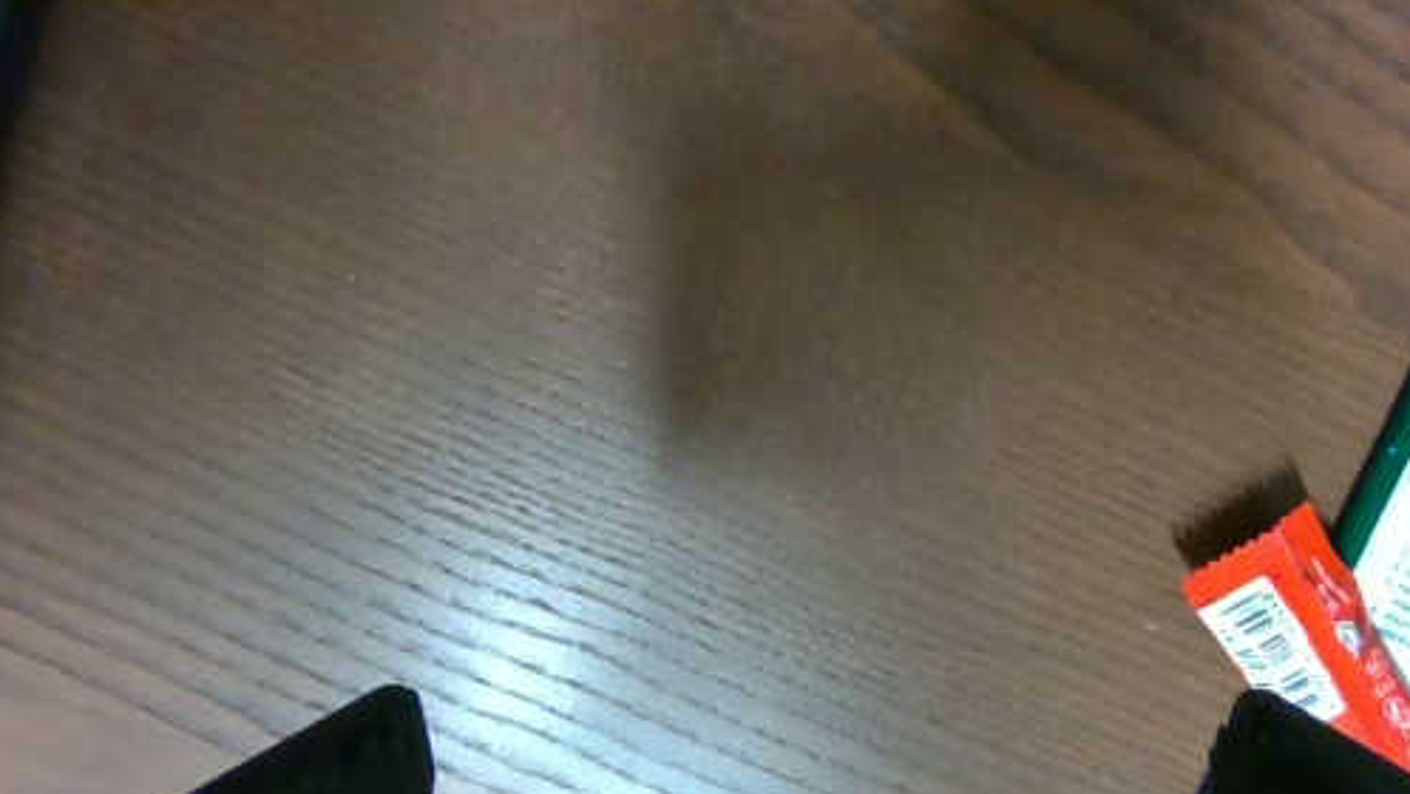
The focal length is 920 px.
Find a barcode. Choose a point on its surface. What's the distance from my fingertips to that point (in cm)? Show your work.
Where the fingertips would meet: at (806, 741), depth: about 9.5 cm
Barcode: at (1252, 625), depth: about 19.2 cm
Ahead = object depth - fingertip depth = 19.2 - 9.5 = 9.7 cm
Right of the fingertips: about 9.2 cm
Down from the fingertips: about 1.0 cm
Straight-line distance = sqrt(ahead^2 + right^2 + down^2) = sqrt(9.7^2 + 9.2^2 + 1.0^2) = 13.4 cm
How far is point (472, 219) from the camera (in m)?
0.189
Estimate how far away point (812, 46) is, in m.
0.190
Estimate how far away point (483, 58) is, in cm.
18.6
